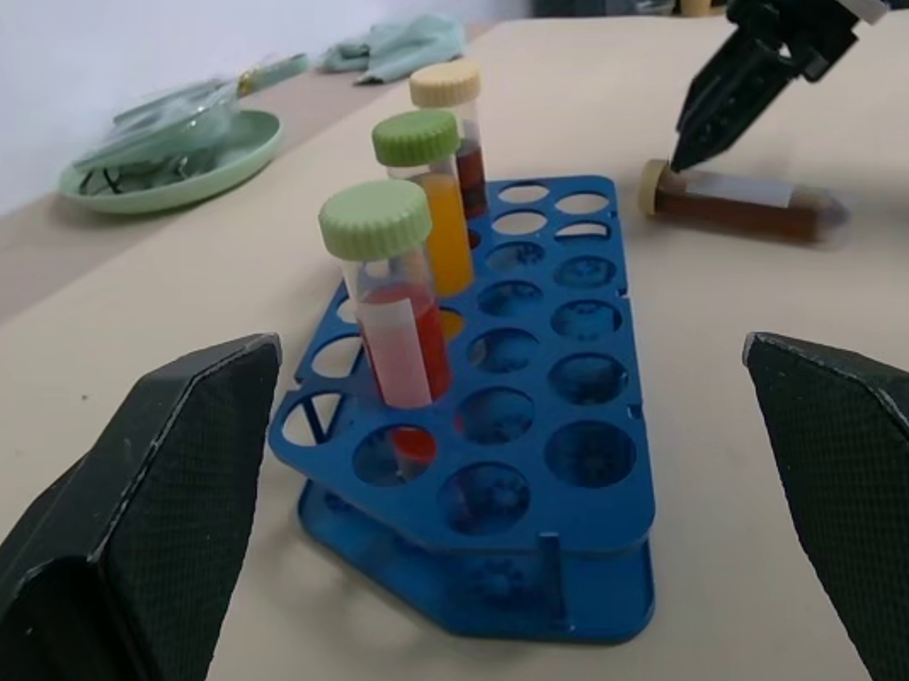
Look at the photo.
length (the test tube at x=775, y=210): 11.0 centimeters
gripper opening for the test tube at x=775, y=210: 3.0 centimeters
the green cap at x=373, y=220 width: 3.2 centimeters
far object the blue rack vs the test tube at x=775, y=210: The test tube
